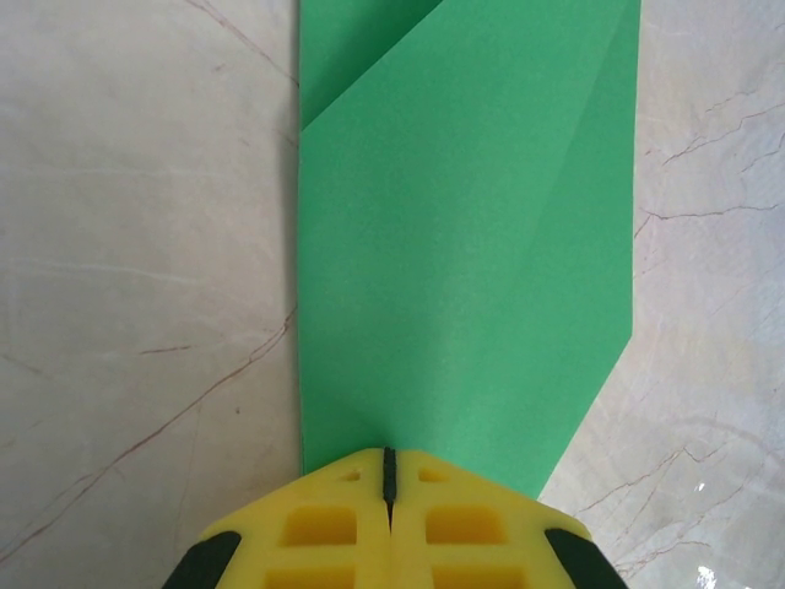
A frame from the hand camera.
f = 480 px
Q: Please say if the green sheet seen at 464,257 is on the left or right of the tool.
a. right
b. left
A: a
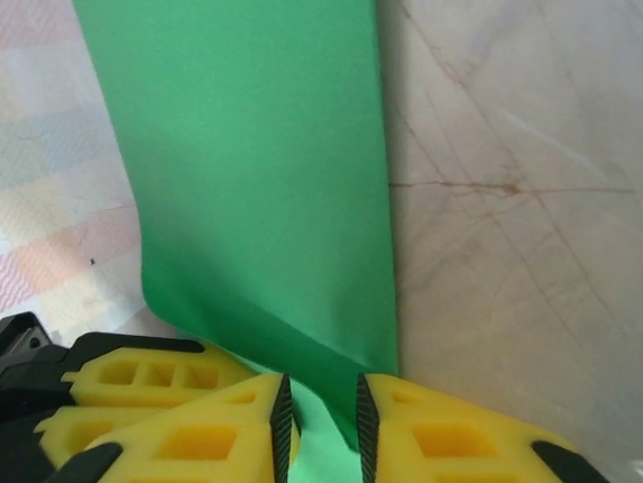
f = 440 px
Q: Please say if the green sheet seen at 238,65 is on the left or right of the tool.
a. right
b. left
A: b
